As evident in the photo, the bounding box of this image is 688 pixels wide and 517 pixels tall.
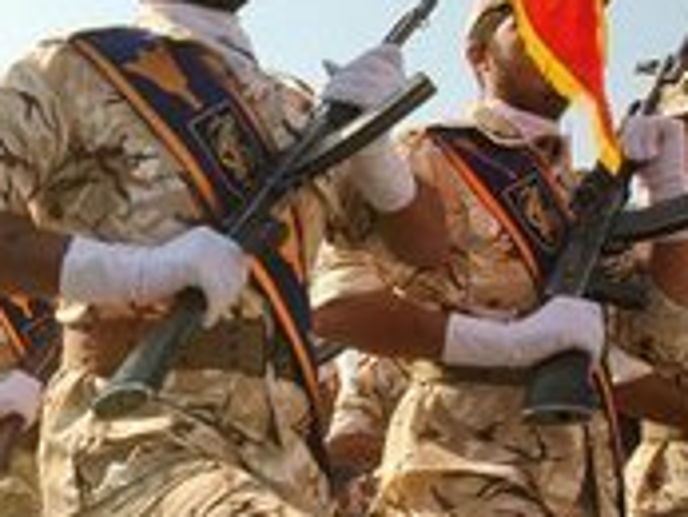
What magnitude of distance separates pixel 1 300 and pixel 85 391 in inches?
144

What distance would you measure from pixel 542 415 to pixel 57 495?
137cm

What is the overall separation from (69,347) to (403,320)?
41.6 inches

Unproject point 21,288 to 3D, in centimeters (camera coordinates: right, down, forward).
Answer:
(-66, 6, 323)

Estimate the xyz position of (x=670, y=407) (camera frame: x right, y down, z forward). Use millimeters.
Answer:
(990, 469, 5185)

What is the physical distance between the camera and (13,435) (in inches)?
249

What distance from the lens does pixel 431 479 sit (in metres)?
4.35

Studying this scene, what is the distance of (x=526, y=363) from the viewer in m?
4.31

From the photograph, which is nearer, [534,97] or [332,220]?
[332,220]

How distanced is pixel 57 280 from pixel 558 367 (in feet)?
5.10

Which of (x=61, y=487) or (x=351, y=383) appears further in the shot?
(x=351, y=383)

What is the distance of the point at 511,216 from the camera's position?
4710 mm

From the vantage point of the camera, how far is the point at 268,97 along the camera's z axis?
3772mm

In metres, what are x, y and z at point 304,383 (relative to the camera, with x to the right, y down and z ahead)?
(-0.09, 0.28, 3.57)

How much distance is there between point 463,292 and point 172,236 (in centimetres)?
135

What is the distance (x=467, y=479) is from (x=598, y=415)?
1.56ft

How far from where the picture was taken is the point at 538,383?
425 centimetres

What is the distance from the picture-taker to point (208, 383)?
3359 mm

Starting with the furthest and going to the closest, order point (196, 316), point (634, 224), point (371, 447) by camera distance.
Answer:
point (371, 447), point (634, 224), point (196, 316)

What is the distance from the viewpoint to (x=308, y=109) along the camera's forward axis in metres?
3.89

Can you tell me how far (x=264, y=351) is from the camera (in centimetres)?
348

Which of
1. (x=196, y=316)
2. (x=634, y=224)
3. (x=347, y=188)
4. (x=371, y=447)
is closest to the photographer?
(x=196, y=316)

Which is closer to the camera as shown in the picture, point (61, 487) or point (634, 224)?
point (61, 487)
